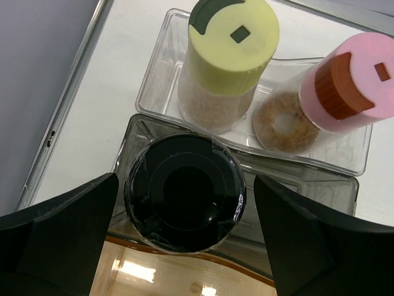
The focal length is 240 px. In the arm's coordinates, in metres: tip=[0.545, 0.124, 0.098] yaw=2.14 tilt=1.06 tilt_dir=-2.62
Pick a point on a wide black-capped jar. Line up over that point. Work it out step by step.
Wide black-capped jar: pixel (185, 193)
Where the gripper would land: (185, 179)
Offset right in the image ≈ -0.002 m
Offset up in the image ≈ -0.009 m
Image right, in the arm's axes = (cos(yaw), sin(yaw)) = (cos(2.14), sin(2.14)) = (-0.539, 0.842)
Image up, in the arm's axes = (-sin(yaw), cos(yaw)) = (-0.842, -0.539)
Move = offset right · image right + offset up · image up = -0.002 · (-0.539, 0.842) + (-0.009) · (-0.842, -0.539) = (0.009, 0.003) m
New position = tip + move = (0.545, 0.124) + (0.009, 0.003) = (0.554, 0.127) m
Length of the move = √(0.009² + 0.003²) = 0.009 m
Already lined up (within 0.02 m)? 0.009 < 0.02, so yes
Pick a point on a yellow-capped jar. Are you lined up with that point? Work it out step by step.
Yellow-capped jar: pixel (231, 43)
Where the gripper would land: (185, 179)
Offset right in the image ≈ 0.020 m
Offset up in the image ≈ 0.064 m
Image right, in the arm's axes = (cos(yaw), sin(yaw)) = (cos(2.14), sin(2.14)) = (-0.539, 0.842)
Image up, in the arm's axes = (-sin(yaw), cos(yaw)) = (-0.842, -0.539)
Move = offset right · image right + offset up · image up = 0.020 · (-0.539, 0.842) + 0.064 · (-0.842, -0.539) = (-0.065, -0.018) m
New position = tip + move = (0.545, 0.124) + (-0.065, -0.018) = (0.480, 0.106) m
Length of the move = √((-0.065)² + (-0.018)²) = 0.067 m
Lined up (within 0.02 m)? 0.067 ≥ 0.02, so no
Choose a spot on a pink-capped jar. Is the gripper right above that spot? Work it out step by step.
Pink-capped jar: pixel (351, 86)
Where the gripper would land: (185, 179)
Offset right in the image ≈ 0.081 m
Offset up in the image ≈ 0.043 m
Image right, in the arm's axes = (cos(yaw), sin(yaw)) = (cos(2.14), sin(2.14)) = (-0.539, 0.842)
Image up, in the arm's axes = (-sin(yaw), cos(yaw)) = (-0.842, -0.539)
Move = offset right · image right + offset up · image up = 0.081 · (-0.539, 0.842) + 0.043 · (-0.842, -0.539) = (-0.080, 0.045) m
New position = tip + move = (0.545, 0.124) + (-0.080, 0.045) = (0.465, 0.169) m
Length of the move = √((-0.080)² + 0.045²) = 0.092 m
Lined up (within 0.02 m)? 0.092 ≥ 0.02, so no
